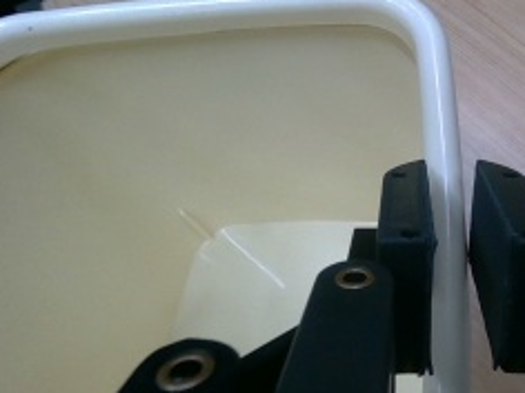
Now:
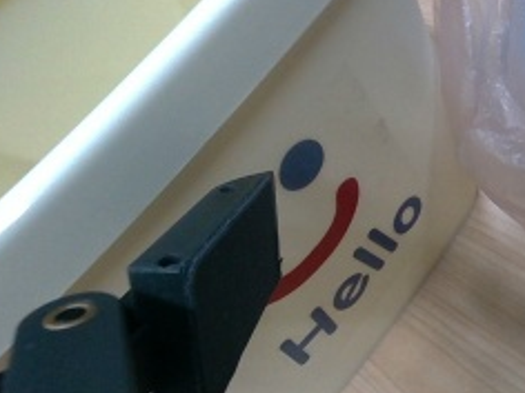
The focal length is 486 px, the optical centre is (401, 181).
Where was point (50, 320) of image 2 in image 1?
on the gripper
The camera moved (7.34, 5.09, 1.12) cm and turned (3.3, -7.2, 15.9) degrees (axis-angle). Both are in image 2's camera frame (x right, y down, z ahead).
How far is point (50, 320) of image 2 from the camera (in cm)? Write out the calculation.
Match in image 1: it moves with the camera, so can't triangulate
Estimated depth ≈ 6.1 cm
